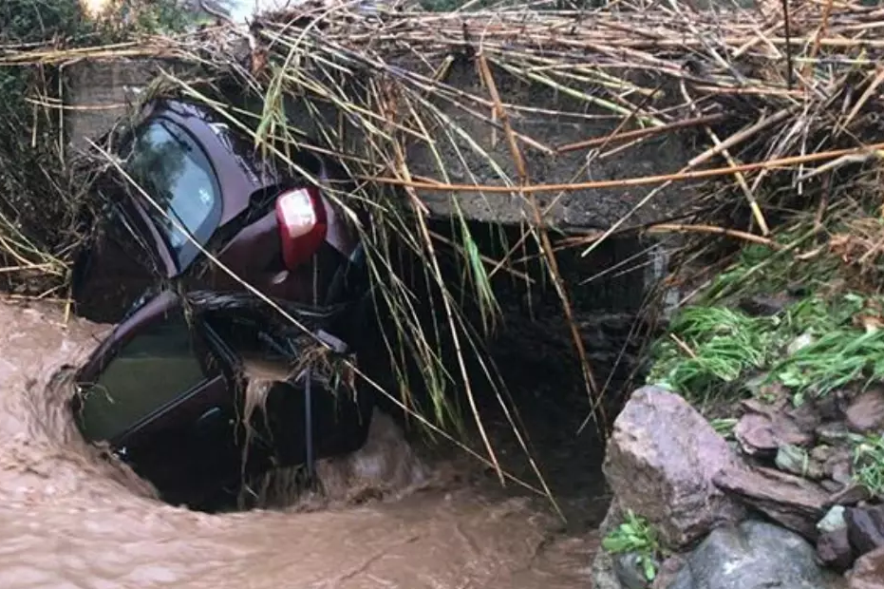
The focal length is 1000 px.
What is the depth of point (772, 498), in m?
2.498
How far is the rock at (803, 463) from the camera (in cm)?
258.2
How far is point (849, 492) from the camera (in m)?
2.383
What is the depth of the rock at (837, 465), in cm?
249.8
